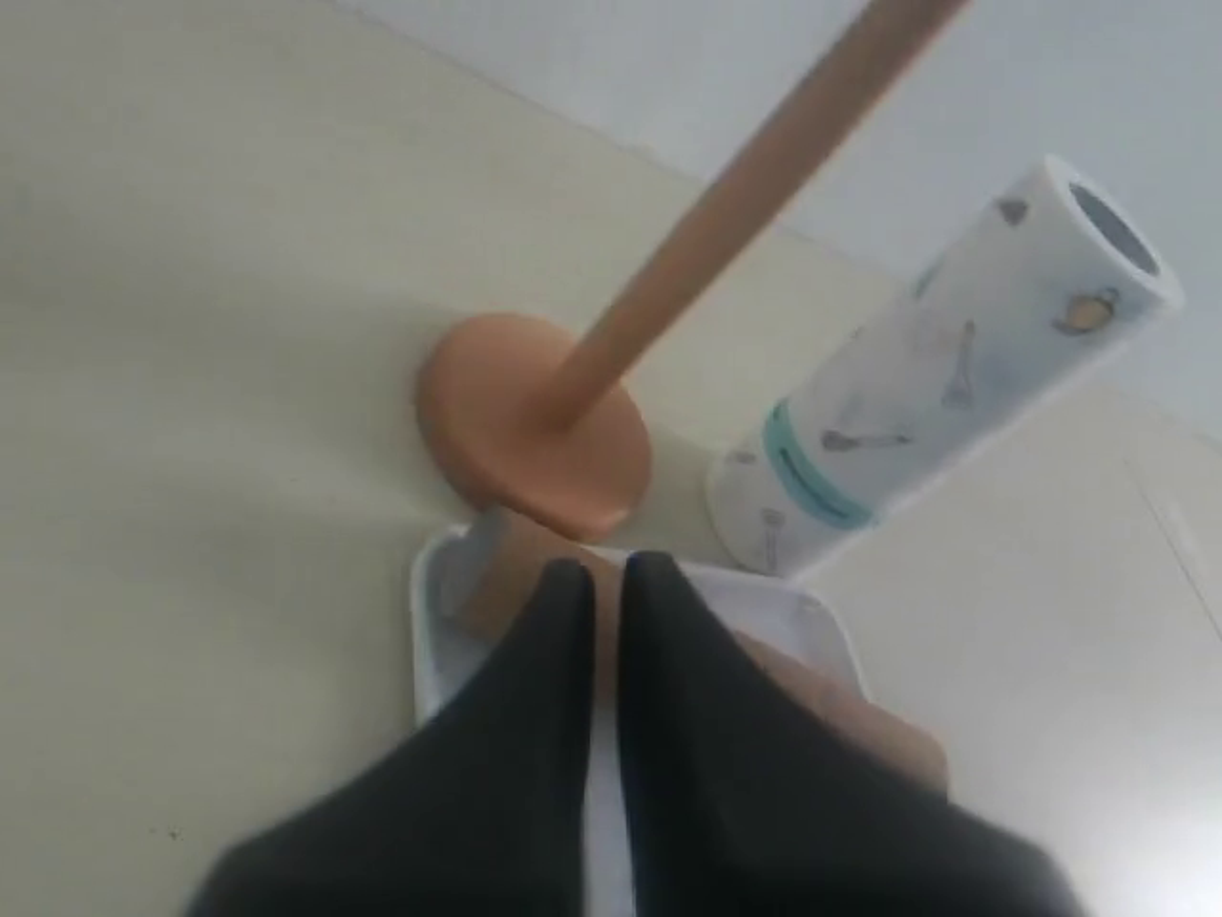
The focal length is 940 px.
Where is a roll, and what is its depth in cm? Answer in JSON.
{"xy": [1051, 285], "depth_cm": 38.1}
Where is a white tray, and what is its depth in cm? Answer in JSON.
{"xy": [760, 606], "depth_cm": 49.8}
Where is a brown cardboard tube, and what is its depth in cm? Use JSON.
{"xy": [506, 549], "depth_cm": 35.4}
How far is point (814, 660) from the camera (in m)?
0.50
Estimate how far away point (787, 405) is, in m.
0.49
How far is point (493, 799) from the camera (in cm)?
6.4
